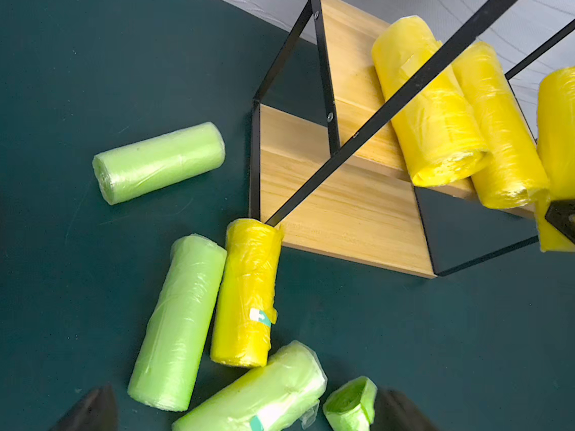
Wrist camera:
Looking at the image, does the outermost yellow roll located at [435, 127] sit to the right of the end effector?
A. Yes
B. No
Answer: A
Is the light green roll located at [141, 167] on the left or right of the gripper as seen in the photo?
A. left
B. right
Answer: A
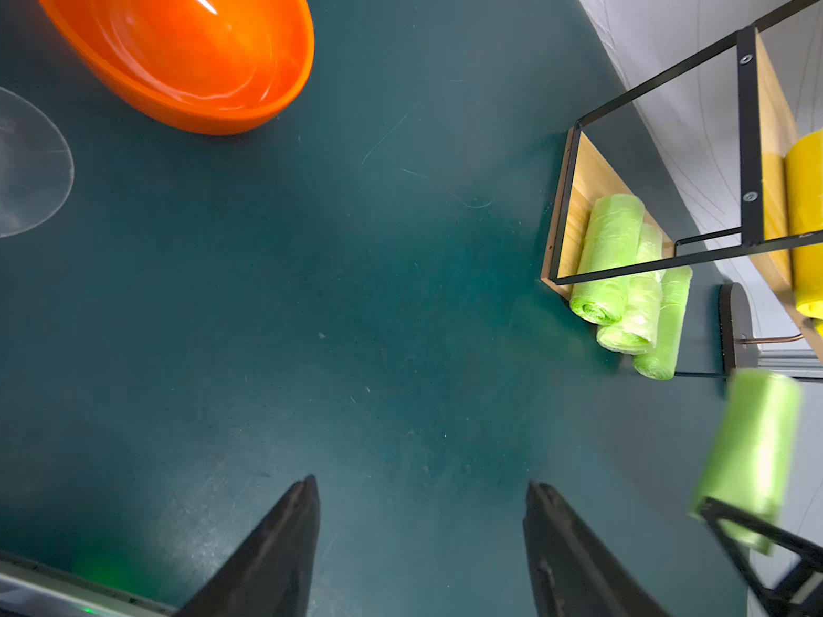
Looking at the image, does the orange bowl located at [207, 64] sit to the right of the end effector?
A. Yes
B. No
Answer: B
Is the light green roll located at [746, 473] on the left or right of the gripper as seen in the photo?
A. right
B. left
Answer: A
